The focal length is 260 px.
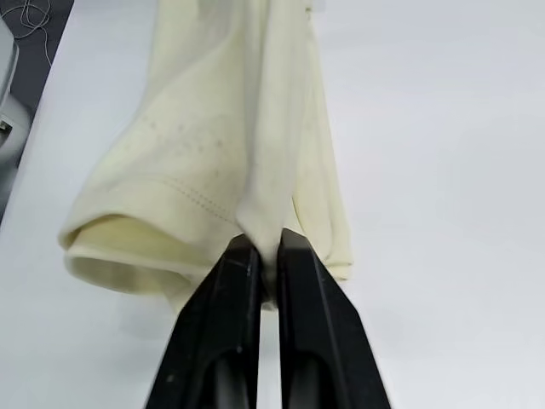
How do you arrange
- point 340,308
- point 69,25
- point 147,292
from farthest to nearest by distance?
1. point 69,25
2. point 147,292
3. point 340,308

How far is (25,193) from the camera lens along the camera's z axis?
18.6 centimetres

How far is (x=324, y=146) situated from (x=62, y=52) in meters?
0.262

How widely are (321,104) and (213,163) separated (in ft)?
0.278

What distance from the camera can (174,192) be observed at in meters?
0.126

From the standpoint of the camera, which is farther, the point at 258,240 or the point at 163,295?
the point at 163,295

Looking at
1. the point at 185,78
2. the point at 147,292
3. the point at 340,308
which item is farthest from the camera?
the point at 185,78

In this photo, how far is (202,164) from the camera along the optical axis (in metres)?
0.144

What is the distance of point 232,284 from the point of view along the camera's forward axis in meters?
0.065

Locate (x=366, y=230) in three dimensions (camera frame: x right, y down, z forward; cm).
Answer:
(5.4, 0.6, 14.7)

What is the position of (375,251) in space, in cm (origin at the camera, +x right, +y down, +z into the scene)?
(5.8, 1.8, 14.3)

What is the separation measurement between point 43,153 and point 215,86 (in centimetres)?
14.4

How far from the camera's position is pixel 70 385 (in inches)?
5.37

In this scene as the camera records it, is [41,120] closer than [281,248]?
No

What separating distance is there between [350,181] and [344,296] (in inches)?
4.29

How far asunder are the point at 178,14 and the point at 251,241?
222 mm

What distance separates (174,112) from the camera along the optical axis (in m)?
0.171

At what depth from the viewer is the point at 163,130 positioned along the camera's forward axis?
16.5 cm

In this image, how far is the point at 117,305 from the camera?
0.466 feet

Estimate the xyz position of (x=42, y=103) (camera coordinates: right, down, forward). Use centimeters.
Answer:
(-19.4, -9.8, 21.6)

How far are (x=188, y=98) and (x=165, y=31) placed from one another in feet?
0.255

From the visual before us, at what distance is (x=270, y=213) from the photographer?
82 mm

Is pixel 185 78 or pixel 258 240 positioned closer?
pixel 258 240
